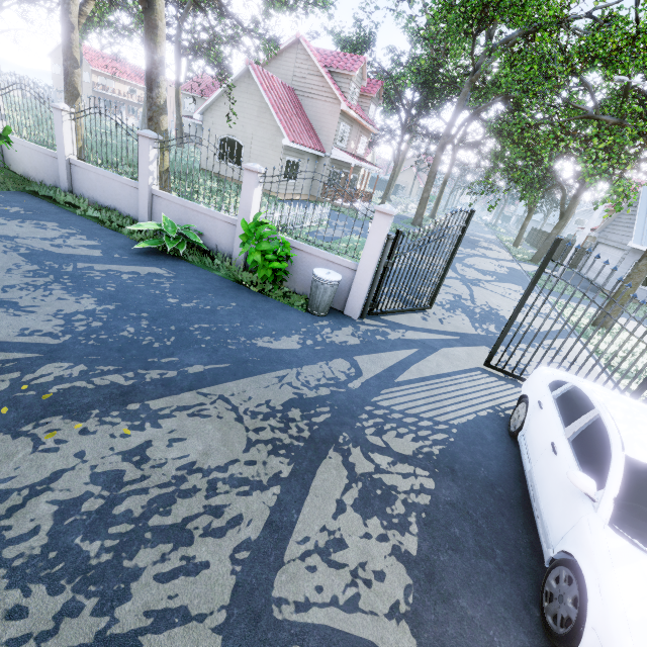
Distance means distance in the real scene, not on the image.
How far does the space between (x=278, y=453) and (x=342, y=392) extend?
1.60 meters

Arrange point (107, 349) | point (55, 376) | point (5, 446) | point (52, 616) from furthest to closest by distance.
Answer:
point (107, 349) > point (55, 376) > point (5, 446) > point (52, 616)

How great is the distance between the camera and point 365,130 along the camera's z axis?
89.3 ft

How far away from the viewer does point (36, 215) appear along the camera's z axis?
8.32 meters

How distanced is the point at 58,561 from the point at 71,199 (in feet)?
34.5

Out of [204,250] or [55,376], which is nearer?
[55,376]

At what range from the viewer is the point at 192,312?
238 inches

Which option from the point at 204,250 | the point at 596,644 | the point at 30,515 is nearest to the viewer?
the point at 596,644

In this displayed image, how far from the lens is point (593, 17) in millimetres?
20547

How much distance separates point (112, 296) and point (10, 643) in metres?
4.92

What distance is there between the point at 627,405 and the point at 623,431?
0.72m

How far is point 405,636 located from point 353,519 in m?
0.95

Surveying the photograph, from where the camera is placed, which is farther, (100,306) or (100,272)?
(100,272)

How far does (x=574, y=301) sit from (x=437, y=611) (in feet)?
60.1

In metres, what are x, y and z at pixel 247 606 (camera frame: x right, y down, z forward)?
(-0.58, 2.15, 2.47)

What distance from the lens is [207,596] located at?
2455mm

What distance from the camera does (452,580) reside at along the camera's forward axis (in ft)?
9.89

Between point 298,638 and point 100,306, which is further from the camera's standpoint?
point 100,306

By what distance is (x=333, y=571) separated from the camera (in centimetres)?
283

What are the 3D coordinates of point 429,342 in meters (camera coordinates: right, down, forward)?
(2.50, 0.44, 7.64)

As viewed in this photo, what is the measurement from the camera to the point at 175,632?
88.3 inches

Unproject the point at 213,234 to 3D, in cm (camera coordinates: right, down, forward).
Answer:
(-292, -239, 862)

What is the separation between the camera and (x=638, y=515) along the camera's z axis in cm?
360
